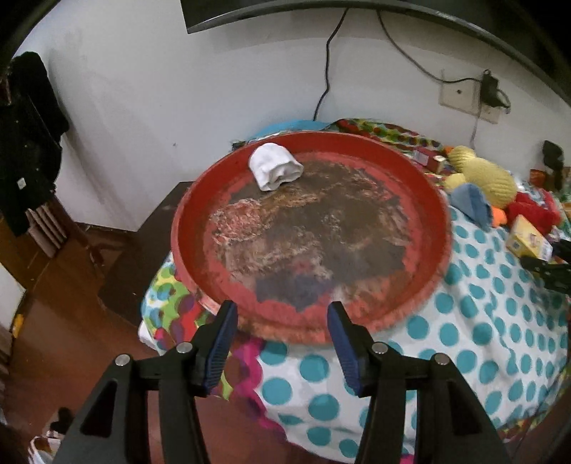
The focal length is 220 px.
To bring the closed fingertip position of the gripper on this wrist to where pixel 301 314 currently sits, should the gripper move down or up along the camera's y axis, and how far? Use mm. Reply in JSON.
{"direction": "down", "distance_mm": 27}

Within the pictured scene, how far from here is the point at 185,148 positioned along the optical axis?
23.65 inches

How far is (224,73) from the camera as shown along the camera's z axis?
1.296 ft

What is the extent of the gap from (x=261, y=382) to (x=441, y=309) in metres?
0.181

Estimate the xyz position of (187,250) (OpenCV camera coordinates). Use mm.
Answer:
(-103, 4, 227)

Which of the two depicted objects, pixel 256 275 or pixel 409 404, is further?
pixel 256 275

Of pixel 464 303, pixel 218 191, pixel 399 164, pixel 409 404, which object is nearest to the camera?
pixel 409 404

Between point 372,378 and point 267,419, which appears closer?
point 372,378

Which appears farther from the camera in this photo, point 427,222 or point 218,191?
point 218,191

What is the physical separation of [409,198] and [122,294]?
0.594 m

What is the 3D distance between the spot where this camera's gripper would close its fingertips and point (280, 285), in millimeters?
81

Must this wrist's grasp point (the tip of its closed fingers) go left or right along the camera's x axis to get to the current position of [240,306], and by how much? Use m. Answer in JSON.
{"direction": "left", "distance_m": 0.039}

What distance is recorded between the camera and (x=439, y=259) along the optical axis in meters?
0.165

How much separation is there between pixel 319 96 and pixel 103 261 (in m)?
1.392

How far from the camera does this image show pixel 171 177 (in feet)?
2.352

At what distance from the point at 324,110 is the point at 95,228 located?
1.950 m

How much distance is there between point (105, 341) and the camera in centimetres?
81.8

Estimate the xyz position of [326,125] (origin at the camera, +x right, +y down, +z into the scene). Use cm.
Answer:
(9.6, -26.1, 41.8)

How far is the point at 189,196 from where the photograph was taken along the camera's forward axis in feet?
0.871

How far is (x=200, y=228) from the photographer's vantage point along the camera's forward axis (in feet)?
0.890

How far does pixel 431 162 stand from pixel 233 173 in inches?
14.01

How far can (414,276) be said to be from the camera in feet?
0.627

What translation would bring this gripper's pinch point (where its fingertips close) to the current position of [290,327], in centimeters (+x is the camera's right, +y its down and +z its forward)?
(0.8, 3.6, 5.3)

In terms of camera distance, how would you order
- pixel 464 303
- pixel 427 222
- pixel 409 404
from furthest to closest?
pixel 427 222
pixel 464 303
pixel 409 404

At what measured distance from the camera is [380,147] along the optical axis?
0.936ft

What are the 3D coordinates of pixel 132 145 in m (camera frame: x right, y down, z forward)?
(-0.569, -0.386, 0.630)

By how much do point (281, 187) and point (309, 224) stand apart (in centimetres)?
8.3
